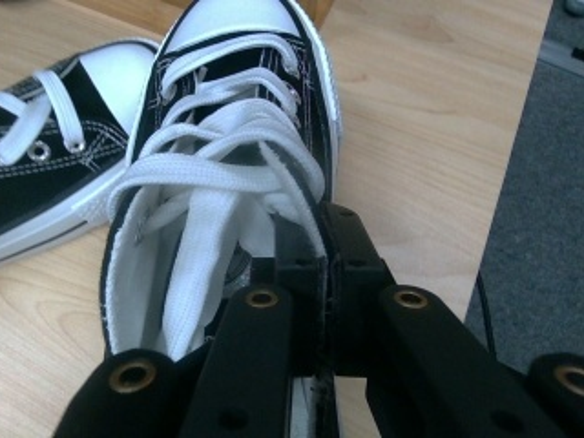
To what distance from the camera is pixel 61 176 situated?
190 mm

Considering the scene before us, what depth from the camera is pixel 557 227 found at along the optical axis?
955 millimetres

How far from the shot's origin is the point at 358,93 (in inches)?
10.75

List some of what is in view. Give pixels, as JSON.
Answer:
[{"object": "canvas sneaker", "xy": [225, 165]}]

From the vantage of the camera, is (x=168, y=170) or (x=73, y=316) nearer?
(x=168, y=170)

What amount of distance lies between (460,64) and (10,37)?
320mm

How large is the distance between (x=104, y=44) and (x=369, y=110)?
0.551 ft

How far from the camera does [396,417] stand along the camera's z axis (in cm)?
6.8

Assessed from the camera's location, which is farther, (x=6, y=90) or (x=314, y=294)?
(x=6, y=90)

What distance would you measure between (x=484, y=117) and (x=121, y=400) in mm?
287

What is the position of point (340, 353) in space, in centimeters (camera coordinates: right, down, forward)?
(1.0, 2.8, 8.2)

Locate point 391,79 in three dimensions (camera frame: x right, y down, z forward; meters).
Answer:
(0.069, -0.098, 0.280)

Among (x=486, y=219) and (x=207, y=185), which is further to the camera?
(x=486, y=219)

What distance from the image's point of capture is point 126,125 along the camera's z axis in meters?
0.20

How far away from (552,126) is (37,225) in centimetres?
119.4

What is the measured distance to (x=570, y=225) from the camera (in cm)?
95.9

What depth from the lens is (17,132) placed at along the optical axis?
0.17 m

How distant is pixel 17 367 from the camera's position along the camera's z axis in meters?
0.19
